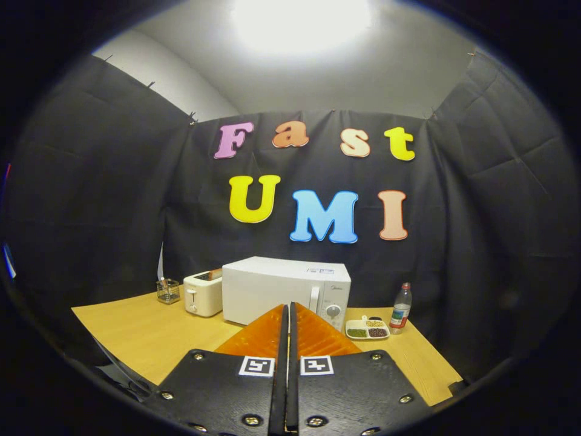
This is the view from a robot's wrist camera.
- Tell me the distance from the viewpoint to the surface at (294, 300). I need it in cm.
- 52.3 centimetres
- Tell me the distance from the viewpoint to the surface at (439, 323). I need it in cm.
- 65.0 centimetres
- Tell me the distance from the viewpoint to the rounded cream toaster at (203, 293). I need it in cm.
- 58.6 centimetres
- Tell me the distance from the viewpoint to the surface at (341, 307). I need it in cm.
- 49.4 centimetres
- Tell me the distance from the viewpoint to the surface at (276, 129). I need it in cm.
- 117.5 centimetres
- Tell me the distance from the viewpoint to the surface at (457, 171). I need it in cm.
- 73.6 centimetres
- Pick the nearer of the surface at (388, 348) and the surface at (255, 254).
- the surface at (388, 348)
